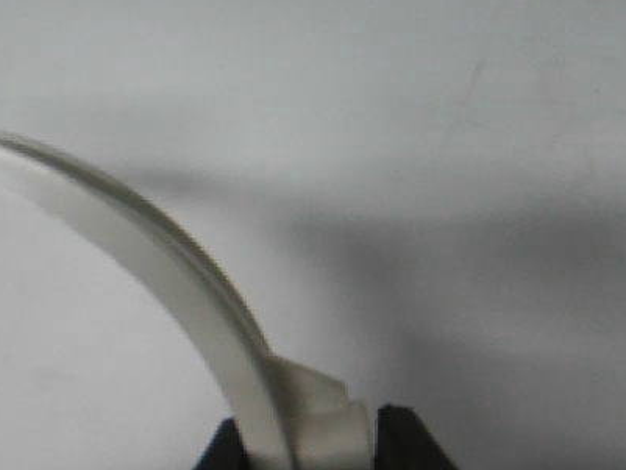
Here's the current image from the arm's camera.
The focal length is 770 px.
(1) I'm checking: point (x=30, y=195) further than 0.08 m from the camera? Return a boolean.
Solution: True
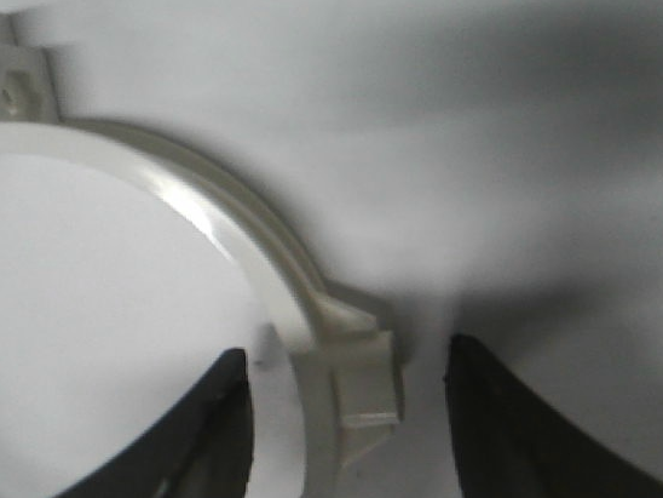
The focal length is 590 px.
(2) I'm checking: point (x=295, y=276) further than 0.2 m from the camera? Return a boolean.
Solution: False
